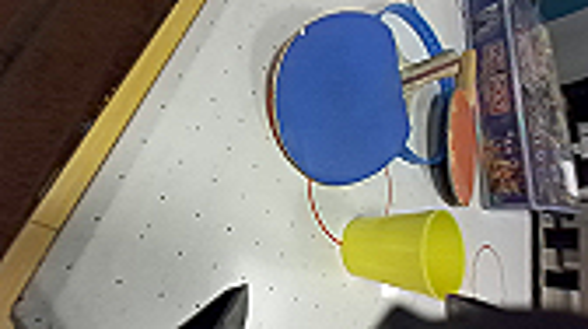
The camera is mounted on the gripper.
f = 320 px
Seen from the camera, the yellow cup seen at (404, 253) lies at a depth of twenty-five centimetres.
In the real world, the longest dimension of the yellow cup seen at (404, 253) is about eleven centimetres.
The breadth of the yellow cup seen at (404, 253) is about five centimetres.
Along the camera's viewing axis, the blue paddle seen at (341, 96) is twenty-nine centimetres out.
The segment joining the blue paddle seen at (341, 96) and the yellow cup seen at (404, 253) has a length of fourteen centimetres.
